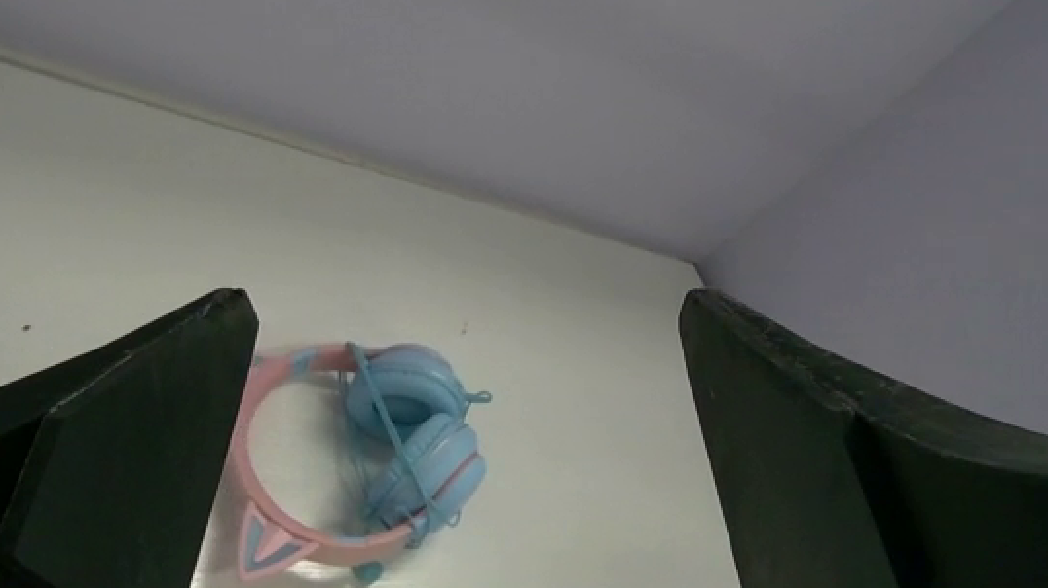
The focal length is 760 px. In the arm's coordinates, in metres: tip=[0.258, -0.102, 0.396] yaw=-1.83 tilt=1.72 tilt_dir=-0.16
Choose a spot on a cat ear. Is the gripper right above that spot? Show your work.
Cat ear: pixel (269, 550)
Spot straight below the gripper: below the image
Gap right in the image ≈ 0.079 m
Gap up in the image ≈ 0.116 m
Image right, in the arm's axes = (cos(yaw), sin(yaw)) = (cos(-1.83), sin(-1.83)) = (-0.256, -0.967)
Image up, in the arm's axes = (-sin(yaw), cos(yaw)) = (0.967, -0.256)
Move = gap right × image right + gap up × image up = 0.079 × (-0.256, -0.967) + 0.116 × (0.967, -0.256) = (0.092, -0.106) m
New position = tip + move = (0.258, -0.102) + (0.092, -0.106) = (0.350, -0.208) m
Distance to move = √(0.092² + (-0.106)²) = 0.140 m
Lined up (within 0.02 m)? 0.140 ≥ 0.02, so no
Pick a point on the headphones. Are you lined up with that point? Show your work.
Headphones: pixel (404, 398)
Spot straight below the gripper: below the image
Gap right in the image ≈ 0.143 m
Gap up in the image ≈ 0.233 m
Image right, in the arm's axes = (cos(yaw), sin(yaw)) = (cos(-1.83), sin(-1.83)) = (-0.256, -0.967)
Image up, in the arm's axes = (-sin(yaw), cos(yaw)) = (0.967, -0.256)
Move = gap right × image right + gap up × image up = 0.143 × (-0.256, -0.967) + 0.233 × (0.967, -0.256) = (0.189, -0.198) m
New position = tip + move = (0.258, -0.102) + (0.189, -0.198) = (0.447, -0.300) m
Distance to move = √(0.189² + (-0.198)²) = 0.274 m
Lined up (within 0.02 m)? 0.274 ≥ 0.02, so no
